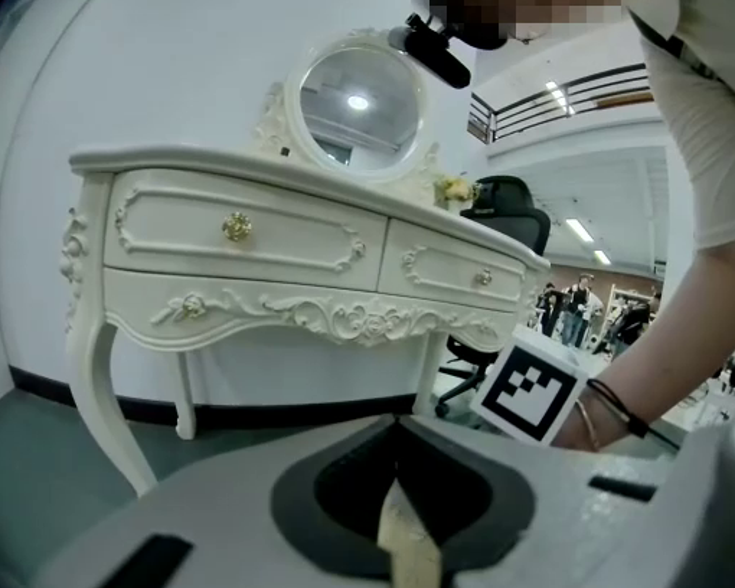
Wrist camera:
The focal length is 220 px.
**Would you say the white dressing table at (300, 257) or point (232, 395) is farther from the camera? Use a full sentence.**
Between point (232, 395) and the white dressing table at (300, 257), the one that lies farther from the camera is point (232, 395).

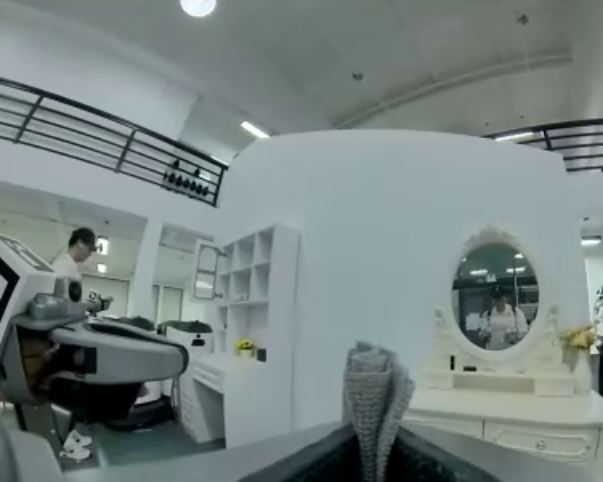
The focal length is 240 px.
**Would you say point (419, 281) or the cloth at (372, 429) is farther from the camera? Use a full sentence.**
Between the cloth at (372, 429) and point (419, 281), the one that lies farther from the camera is point (419, 281).

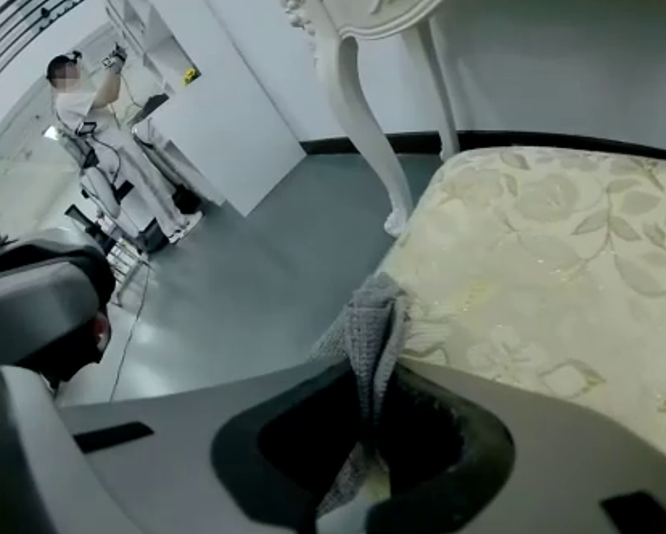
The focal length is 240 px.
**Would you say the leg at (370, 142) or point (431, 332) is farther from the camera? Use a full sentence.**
Between point (431, 332) and the leg at (370, 142), the one that lies farther from the camera is the leg at (370, 142).

